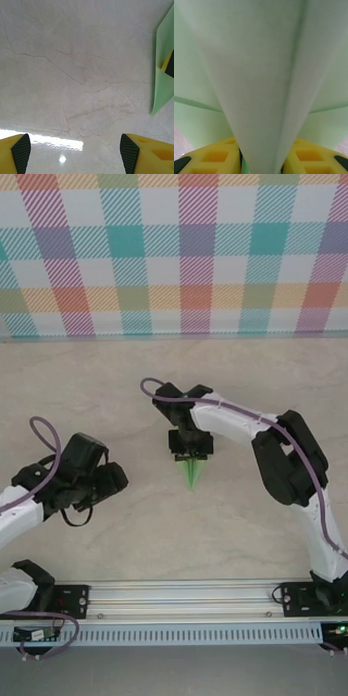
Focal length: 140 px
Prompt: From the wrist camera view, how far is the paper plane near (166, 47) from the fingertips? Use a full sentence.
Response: Right now, the paper plane near (166, 47) is 243 mm from the gripper tips.

